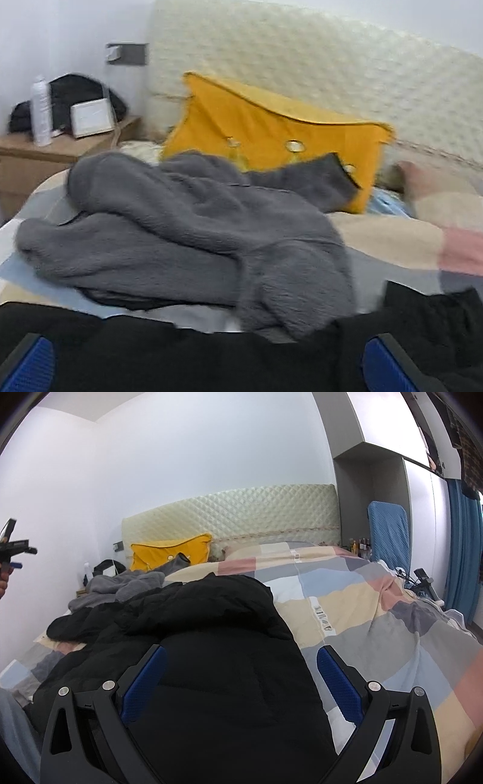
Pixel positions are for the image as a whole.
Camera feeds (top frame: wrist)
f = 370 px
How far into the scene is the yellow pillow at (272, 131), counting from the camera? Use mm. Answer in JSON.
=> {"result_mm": 1038}
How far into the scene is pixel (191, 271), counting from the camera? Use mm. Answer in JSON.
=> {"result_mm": 578}
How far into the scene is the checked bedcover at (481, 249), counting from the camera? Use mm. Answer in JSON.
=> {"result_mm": 769}
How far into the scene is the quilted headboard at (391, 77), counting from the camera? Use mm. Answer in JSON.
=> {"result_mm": 1048}
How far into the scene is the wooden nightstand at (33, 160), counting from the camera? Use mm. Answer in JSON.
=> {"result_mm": 1002}
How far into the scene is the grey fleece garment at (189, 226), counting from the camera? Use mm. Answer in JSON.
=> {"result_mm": 618}
